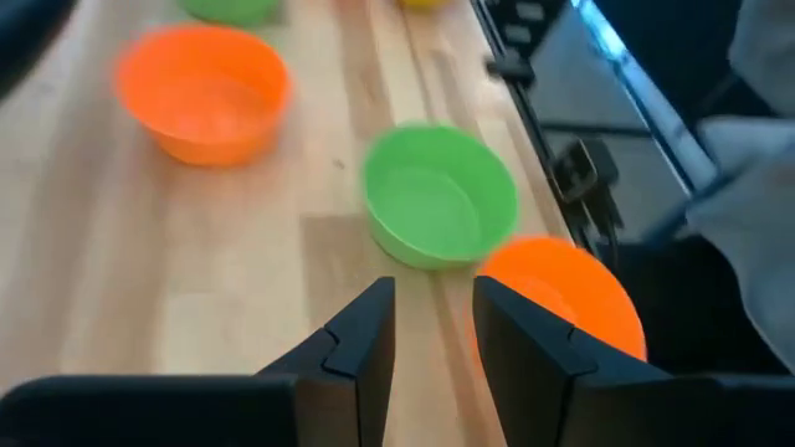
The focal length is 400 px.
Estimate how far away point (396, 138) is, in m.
0.330
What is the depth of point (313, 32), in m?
0.414
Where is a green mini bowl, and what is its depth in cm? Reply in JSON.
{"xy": [440, 188], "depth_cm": 34.8}
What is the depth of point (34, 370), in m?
0.215
